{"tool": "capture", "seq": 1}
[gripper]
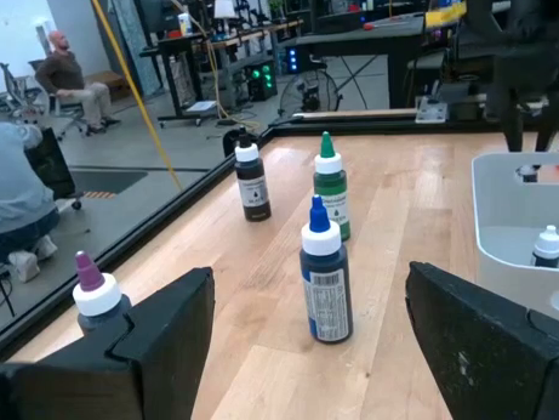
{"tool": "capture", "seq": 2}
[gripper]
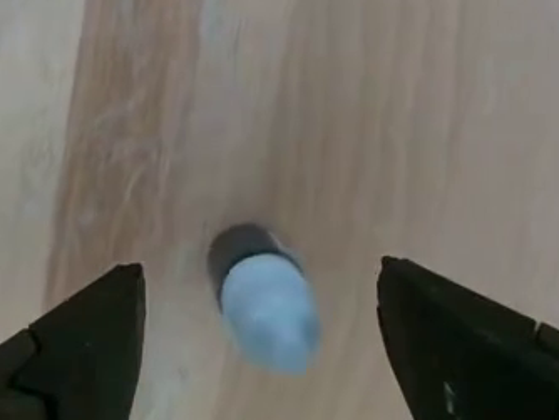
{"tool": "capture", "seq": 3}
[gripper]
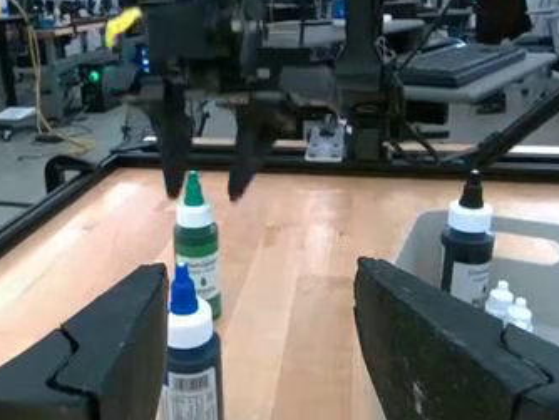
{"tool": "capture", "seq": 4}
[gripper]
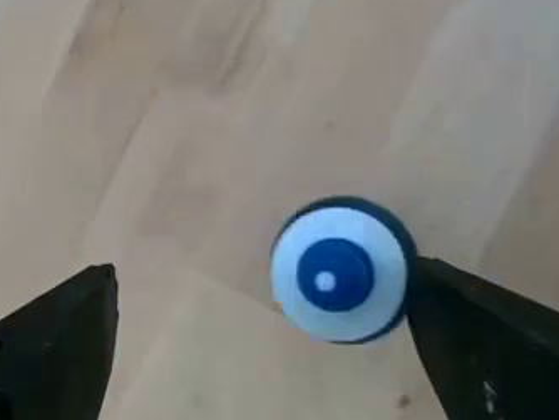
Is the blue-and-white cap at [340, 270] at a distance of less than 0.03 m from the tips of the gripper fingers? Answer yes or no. Yes.
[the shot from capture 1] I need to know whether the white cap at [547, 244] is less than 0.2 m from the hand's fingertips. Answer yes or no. No.
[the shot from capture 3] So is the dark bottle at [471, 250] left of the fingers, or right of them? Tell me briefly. Right, that's it.
